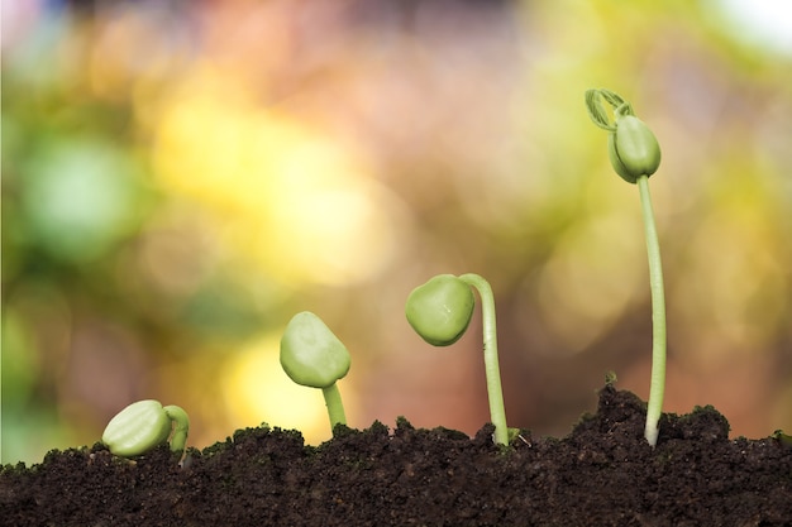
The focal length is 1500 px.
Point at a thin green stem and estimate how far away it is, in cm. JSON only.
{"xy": [657, 317], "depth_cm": 25.1}
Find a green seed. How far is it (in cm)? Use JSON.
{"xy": [313, 353], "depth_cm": 25.7}
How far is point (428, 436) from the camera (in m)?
0.252
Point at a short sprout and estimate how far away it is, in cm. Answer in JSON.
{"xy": [452, 321], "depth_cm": 25.5}
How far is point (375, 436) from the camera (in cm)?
25.3
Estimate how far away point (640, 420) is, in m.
0.258
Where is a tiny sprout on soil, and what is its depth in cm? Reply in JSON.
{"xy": [639, 168], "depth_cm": 25.3}
